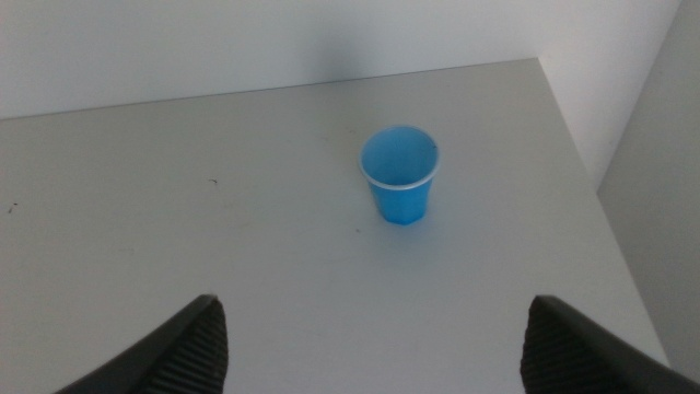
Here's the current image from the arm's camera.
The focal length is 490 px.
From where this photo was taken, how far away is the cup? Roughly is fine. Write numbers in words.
Forty-five centimetres

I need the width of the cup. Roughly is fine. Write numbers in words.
Six centimetres

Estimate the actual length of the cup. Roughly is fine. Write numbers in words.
Nine centimetres

